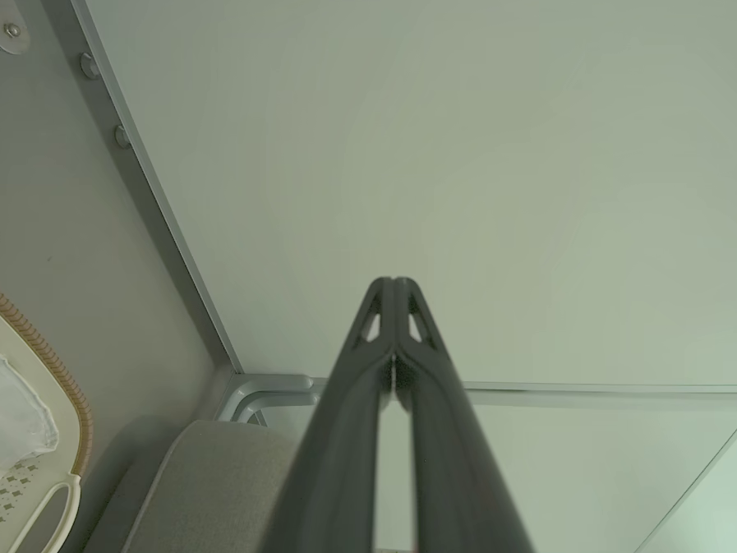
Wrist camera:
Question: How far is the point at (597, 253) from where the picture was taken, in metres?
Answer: 0.614 m.

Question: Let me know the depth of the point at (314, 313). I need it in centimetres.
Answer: 78.2 cm.

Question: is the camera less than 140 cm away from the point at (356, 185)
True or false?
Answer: True.

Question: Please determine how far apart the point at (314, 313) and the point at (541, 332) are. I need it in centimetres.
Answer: 43.1 cm.

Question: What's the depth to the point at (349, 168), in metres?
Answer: 0.585 m.

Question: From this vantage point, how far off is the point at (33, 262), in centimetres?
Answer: 51.3 cm.

